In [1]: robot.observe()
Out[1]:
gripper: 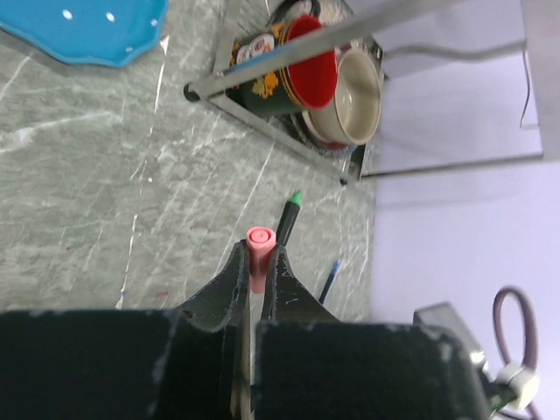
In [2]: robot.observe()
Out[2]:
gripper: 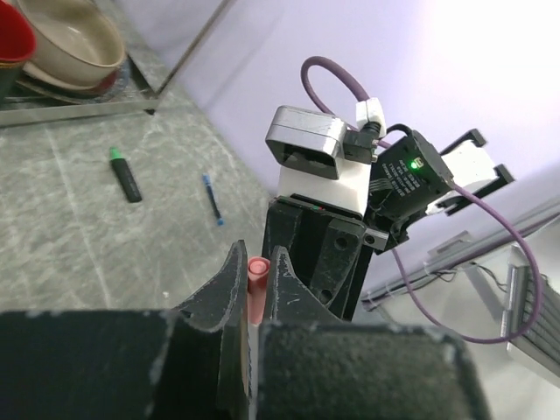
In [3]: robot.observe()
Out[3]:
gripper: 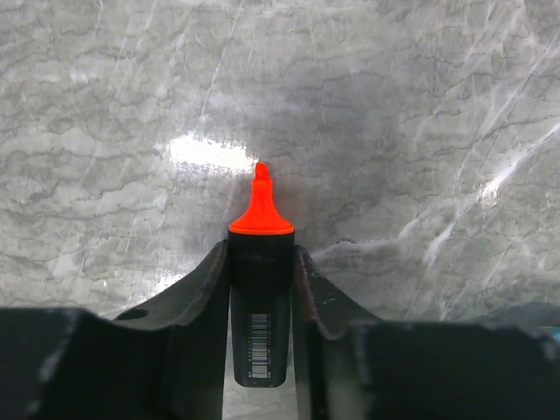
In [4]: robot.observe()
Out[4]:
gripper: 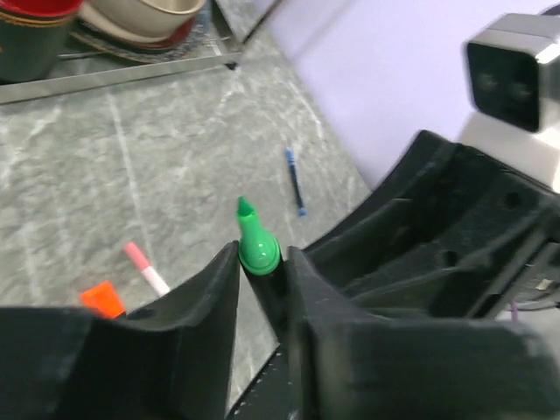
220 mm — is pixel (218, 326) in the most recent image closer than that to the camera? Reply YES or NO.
YES
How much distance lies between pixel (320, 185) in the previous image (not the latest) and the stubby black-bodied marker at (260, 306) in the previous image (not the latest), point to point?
56 mm
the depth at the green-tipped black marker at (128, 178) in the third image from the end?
526 mm
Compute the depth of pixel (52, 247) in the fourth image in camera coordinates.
304 mm
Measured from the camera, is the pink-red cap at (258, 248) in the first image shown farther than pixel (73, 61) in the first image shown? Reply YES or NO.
NO
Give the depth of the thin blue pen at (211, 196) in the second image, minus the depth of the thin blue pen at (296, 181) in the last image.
116 mm
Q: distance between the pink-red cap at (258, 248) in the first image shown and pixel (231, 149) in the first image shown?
363 mm
